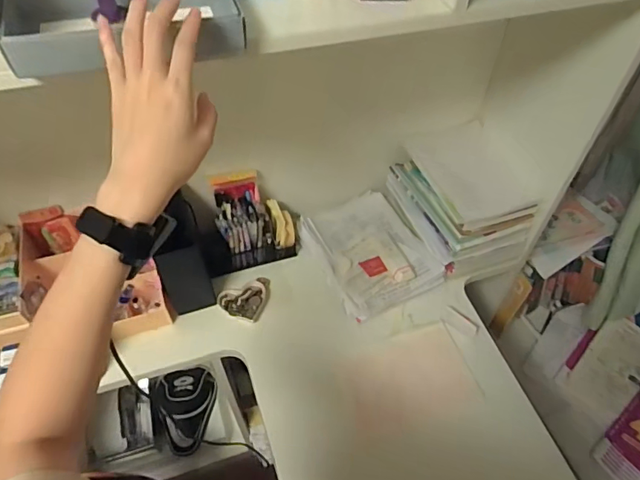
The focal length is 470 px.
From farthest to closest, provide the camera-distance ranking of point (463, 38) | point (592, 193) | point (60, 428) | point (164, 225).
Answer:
1. point (592, 193)
2. point (463, 38)
3. point (164, 225)
4. point (60, 428)

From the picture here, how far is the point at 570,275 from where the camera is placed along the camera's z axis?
4.595ft

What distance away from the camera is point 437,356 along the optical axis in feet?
3.122

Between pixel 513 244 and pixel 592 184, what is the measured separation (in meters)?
0.865

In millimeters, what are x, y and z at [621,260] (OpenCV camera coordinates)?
(844, 60, 1258)

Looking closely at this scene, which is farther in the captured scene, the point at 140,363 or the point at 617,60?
the point at 140,363

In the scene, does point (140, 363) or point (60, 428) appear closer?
point (60, 428)

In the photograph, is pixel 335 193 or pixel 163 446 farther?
pixel 163 446

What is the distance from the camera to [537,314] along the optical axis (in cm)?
147.4

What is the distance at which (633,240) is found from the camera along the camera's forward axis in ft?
3.979

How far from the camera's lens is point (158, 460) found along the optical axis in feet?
4.511

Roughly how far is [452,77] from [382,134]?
8.26 inches

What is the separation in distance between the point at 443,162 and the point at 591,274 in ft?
2.050

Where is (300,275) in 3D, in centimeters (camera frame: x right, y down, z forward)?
(-4.0, 8.4, 106.3)

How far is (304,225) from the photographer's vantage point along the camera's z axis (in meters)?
1.125

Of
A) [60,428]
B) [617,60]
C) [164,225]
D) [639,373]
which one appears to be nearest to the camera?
[60,428]

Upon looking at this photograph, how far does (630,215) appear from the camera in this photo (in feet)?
3.861

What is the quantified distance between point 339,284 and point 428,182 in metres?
0.309

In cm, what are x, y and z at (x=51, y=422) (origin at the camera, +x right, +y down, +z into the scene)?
(-19.9, 13.7, 35.3)

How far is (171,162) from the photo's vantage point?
0.404m

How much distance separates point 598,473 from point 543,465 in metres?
0.511

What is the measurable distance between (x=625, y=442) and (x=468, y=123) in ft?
3.144

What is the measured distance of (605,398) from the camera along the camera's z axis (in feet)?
4.153
